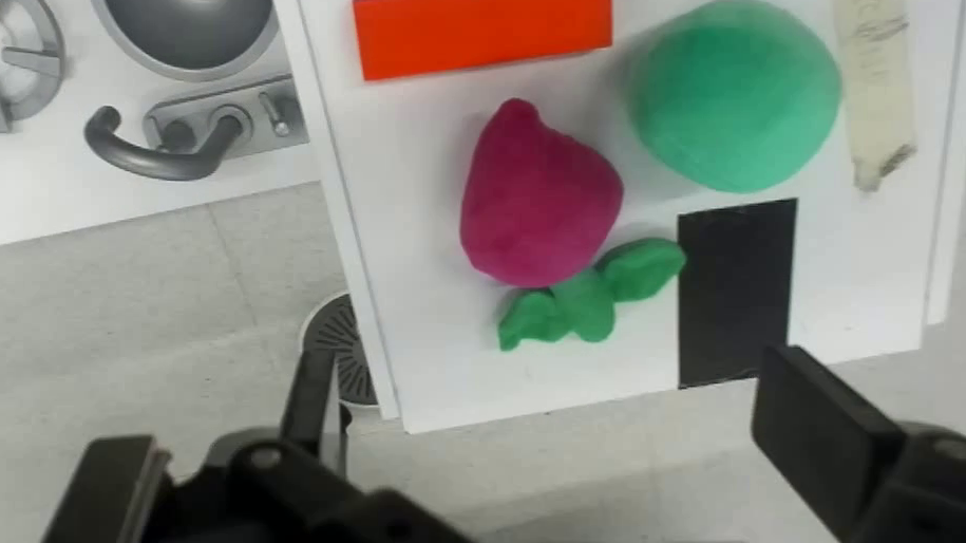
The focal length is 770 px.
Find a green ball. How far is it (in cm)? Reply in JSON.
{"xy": [733, 85], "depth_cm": 24.7}
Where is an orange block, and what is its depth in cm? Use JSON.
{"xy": [535, 14], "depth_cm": 27.5}
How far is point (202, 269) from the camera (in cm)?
123.2
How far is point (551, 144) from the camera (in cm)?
28.0
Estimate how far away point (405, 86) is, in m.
0.30
